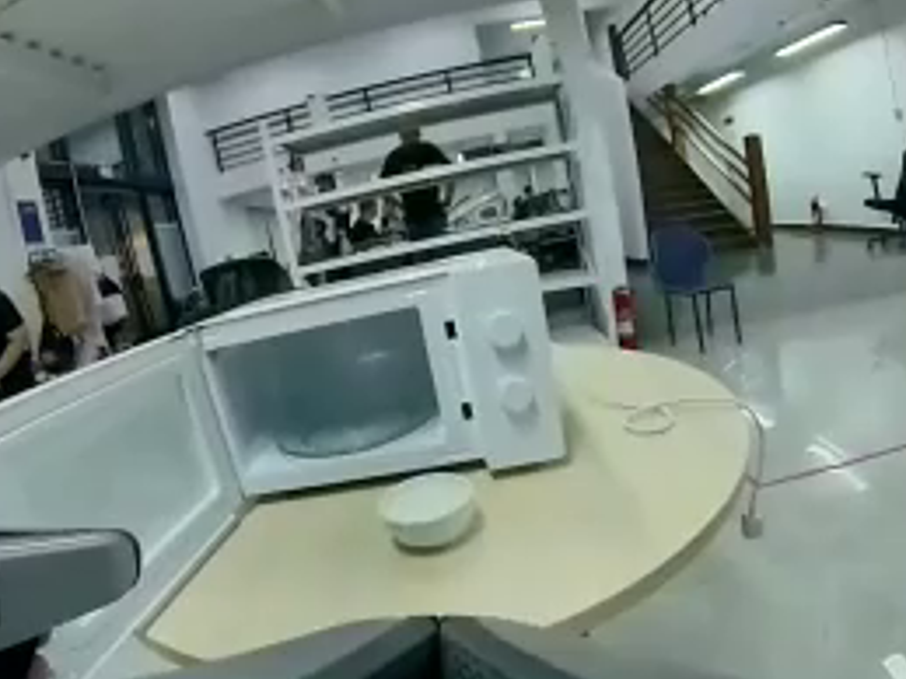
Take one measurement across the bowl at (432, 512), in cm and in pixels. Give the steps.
Actual span ~ 10.0 cm
Edge pixels: (379, 512), (477, 512)
Span in pixels = 477 - 379 = 98 px
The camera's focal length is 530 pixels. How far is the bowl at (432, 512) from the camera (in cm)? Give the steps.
Depth = focal length * actual span / span in pixels = 530 * 10.0 / 98 = 54.1 cm
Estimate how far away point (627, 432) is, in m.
0.701
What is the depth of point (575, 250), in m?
3.857
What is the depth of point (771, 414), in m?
2.226
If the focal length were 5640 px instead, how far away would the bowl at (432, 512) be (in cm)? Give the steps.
Depth = focal length * actual span / span in pixels = 5640 * 10.0 / 98 = 575.5 cm
